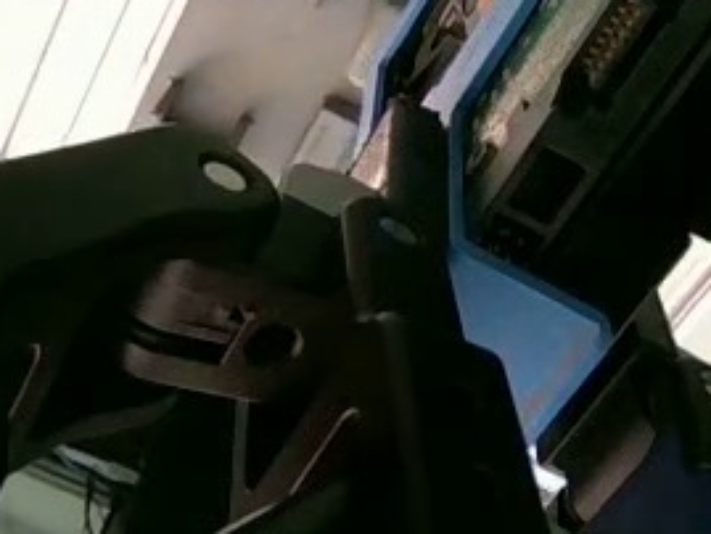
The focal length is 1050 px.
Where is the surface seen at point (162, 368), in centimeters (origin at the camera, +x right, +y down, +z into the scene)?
(-1.9, 1.0, 10.6)

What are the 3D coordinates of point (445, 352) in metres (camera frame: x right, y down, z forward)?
(0.008, 0.008, 0.095)

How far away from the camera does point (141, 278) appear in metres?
0.10

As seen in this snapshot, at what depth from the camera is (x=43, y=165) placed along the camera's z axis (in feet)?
0.33

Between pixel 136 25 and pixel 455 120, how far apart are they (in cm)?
33.6

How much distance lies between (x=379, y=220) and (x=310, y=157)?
0.36 metres

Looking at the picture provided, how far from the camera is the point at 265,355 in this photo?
0.365 feet

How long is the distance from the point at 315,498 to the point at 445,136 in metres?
0.08

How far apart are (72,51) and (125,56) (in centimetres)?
2.3

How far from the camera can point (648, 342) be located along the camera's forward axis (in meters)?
0.13

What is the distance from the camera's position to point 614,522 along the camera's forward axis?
119 mm

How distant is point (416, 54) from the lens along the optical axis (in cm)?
22.1

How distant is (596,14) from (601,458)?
0.179 feet

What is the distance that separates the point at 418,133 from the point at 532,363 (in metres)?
0.04

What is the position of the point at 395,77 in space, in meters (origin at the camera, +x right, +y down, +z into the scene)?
(0.009, -0.040, 0.222)

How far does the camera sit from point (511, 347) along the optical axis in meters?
0.14

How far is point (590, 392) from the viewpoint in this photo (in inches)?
5.40

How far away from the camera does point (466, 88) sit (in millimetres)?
159
